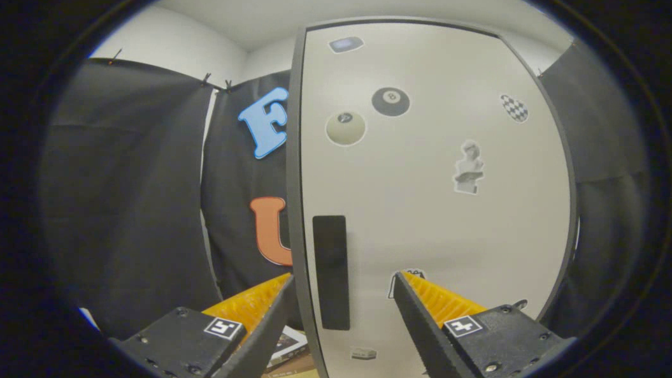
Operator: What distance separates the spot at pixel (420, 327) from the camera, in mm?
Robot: 74
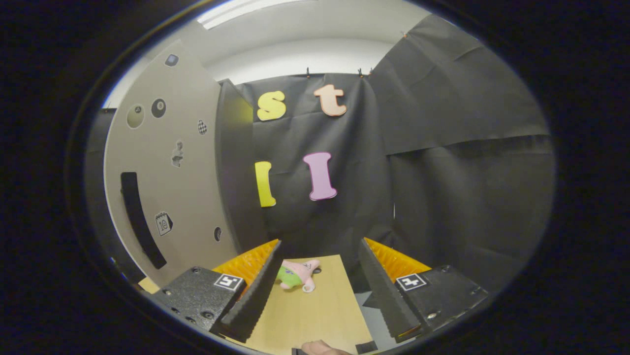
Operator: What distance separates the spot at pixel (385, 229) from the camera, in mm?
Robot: 944
